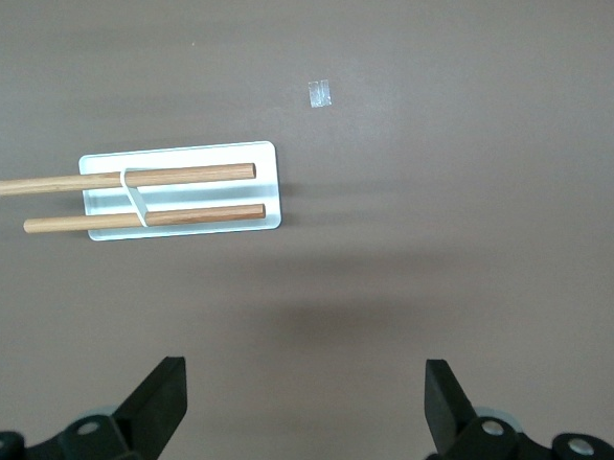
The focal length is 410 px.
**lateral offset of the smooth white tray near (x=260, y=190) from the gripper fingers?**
left by 7.7 centimetres

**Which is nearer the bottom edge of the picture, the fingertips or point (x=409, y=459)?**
point (x=409, y=459)

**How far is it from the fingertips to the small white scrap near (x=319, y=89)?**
38.0 centimetres

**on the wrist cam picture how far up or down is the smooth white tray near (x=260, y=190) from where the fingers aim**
up by 6.1 centimetres

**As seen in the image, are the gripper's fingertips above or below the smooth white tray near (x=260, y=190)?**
below

